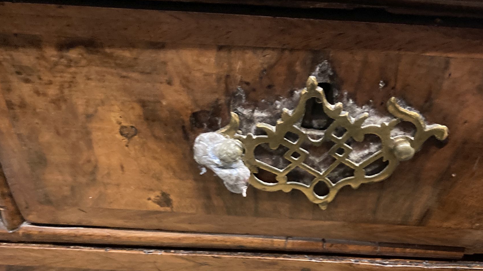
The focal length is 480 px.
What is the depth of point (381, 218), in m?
0.25
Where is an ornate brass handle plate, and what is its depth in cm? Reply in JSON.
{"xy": [301, 143], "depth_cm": 21.5}
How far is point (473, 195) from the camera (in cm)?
23.7
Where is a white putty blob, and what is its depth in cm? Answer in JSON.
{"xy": [222, 159], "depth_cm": 21.5}
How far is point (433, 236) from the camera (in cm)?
25.4
